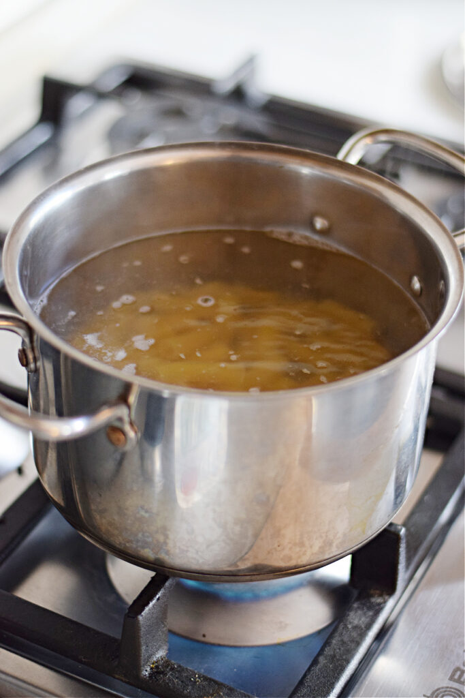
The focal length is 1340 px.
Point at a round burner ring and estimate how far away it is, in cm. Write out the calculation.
Pixel: (246, 605)
Edge pixels: (116, 590), (346, 605)
Apparent span = √((346 - 116)² + (605 - 590)²) = 230 px
True span ≈ 13.2 cm
Depth = focal length × true span / apparent span = 1340 × 13.2 / 230 = 76.9 cm
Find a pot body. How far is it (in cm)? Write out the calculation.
Pixel: (236, 469)
Edge pixels: (41, 477), (417, 463)
Apparent span = √((417 - 41)² + (477 - 463)²) = 376 px
True span ≈ 18.6 cm
Depth = focal length × true span / apparent span = 1340 × 18.6 / 376 = 66.3 cm
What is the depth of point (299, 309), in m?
0.804
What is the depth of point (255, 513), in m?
0.657
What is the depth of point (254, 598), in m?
0.766
